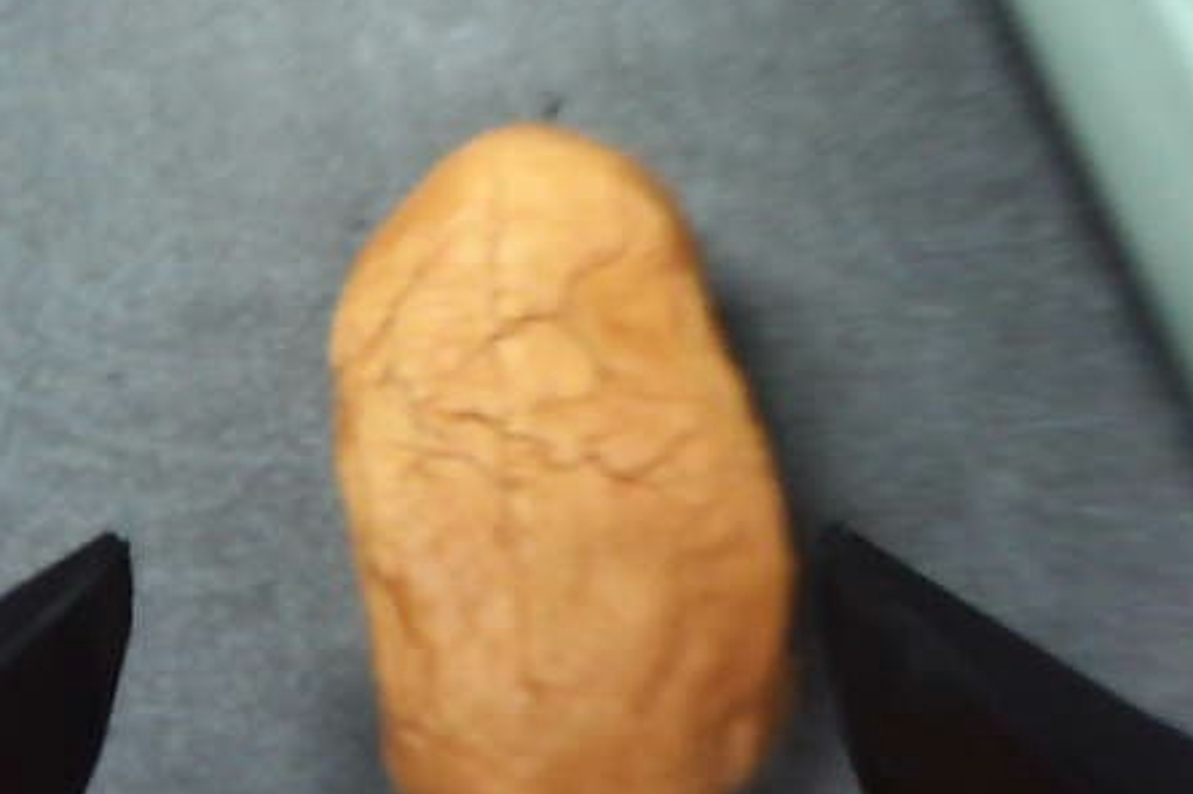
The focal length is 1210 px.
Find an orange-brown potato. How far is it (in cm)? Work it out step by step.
Pixel: (564, 500)
Opposite edges: (356, 551), (779, 480)
Size in the image = sqrt((779 - 356)**2 + (551 - 480)**2) = 429 px
True size ~ 4.7 cm
Distance from the camera = focal length * true size / size in the image = 1210 * 4.7 / 429 = 13.3 cm
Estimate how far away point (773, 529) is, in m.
0.130
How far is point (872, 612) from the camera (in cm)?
10.5
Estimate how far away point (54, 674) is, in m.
0.103
